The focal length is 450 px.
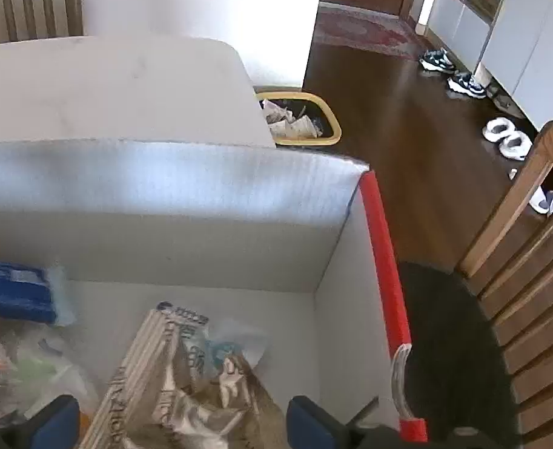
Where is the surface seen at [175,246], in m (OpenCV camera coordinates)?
(-0.055, 0.012, 0.247)

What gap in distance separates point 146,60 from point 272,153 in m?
0.319

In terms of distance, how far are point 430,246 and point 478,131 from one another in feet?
2.934

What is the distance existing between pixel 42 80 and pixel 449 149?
1725mm

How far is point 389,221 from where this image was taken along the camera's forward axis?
145.9 centimetres

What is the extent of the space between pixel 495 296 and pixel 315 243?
598mm

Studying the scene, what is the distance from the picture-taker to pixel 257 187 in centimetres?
22.0

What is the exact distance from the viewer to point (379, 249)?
7.37 inches

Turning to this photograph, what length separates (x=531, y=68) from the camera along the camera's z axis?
175.5 centimetres

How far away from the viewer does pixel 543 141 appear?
57.2 centimetres

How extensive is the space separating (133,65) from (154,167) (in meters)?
0.295

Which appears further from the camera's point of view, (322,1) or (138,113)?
(322,1)

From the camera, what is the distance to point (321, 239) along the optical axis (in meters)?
0.249

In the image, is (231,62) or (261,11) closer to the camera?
(231,62)

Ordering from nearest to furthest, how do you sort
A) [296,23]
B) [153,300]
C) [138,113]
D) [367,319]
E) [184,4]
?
[367,319] → [153,300] → [138,113] → [184,4] → [296,23]

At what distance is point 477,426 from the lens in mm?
574

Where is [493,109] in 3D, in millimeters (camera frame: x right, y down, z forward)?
(1163, -640, 2160)

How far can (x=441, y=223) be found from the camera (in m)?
1.505

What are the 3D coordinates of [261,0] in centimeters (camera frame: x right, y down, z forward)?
(-1.3, -59.5, 109.6)

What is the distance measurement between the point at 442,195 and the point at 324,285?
1.469m

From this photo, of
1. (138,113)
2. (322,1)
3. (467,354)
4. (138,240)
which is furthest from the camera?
(322,1)

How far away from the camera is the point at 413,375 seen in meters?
0.610

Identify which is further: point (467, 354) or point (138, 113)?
point (467, 354)
